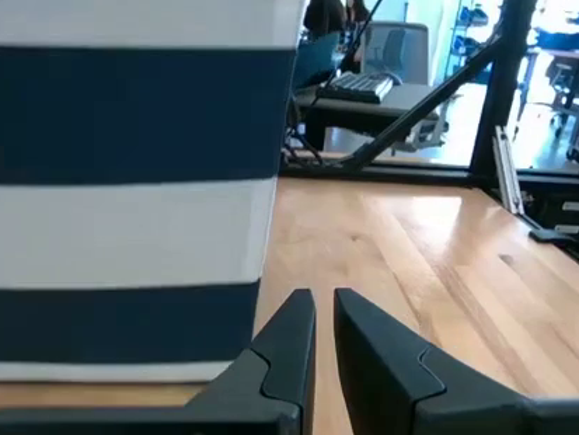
[request] Estimate the distance from the camera to the spot at (49, 176).
[reply] Close to 20.6 cm.
[request] Estimate the distance from the camera to the spot at (232, 185).
[reply] Close to 22.4 cm.
[request] Estimate the distance from the camera to the spot at (533, 23).
[reply] Close to 68.0 cm.
[request] Estimate the distance from the camera to the spot at (198, 164).
[reply] Close to 21.6 cm.
